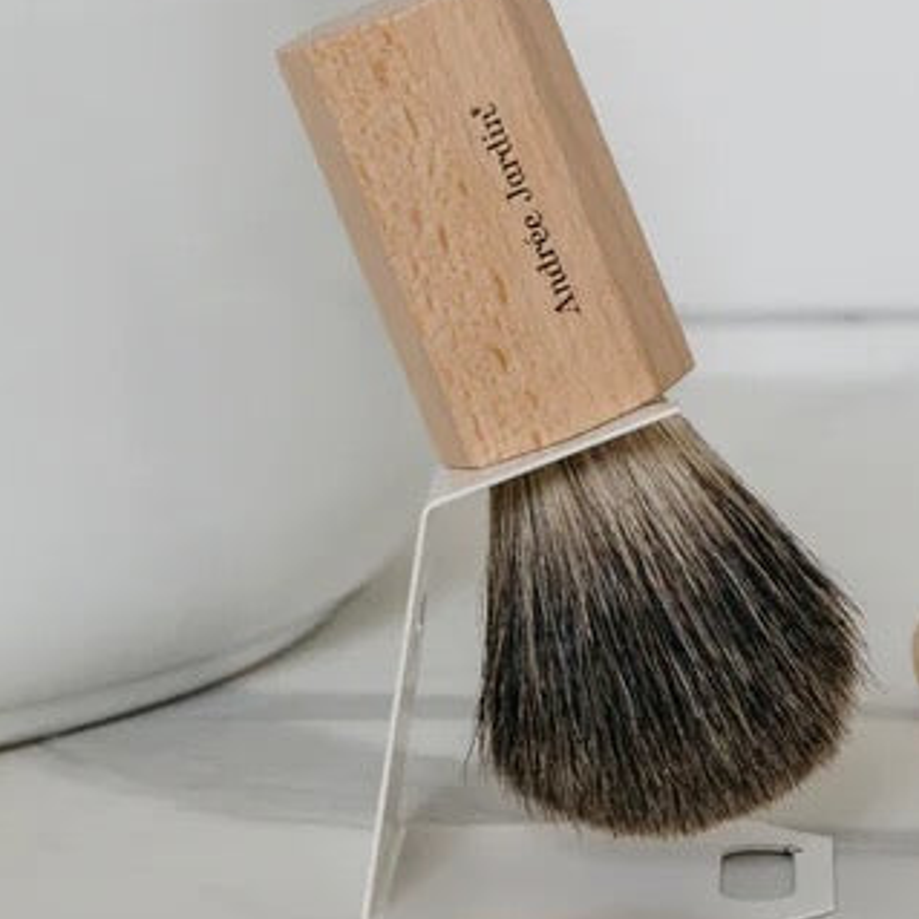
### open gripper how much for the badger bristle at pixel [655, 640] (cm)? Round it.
5 centimeters.

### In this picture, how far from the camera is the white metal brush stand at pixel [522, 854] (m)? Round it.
0.64 meters.

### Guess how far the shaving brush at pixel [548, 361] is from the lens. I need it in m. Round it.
0.60 meters.

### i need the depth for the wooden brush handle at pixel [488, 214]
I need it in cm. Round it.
60 centimeters.

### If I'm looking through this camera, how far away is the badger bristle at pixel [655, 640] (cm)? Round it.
60 centimeters.

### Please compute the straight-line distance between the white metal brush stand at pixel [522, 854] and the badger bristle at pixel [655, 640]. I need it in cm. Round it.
5 centimeters.

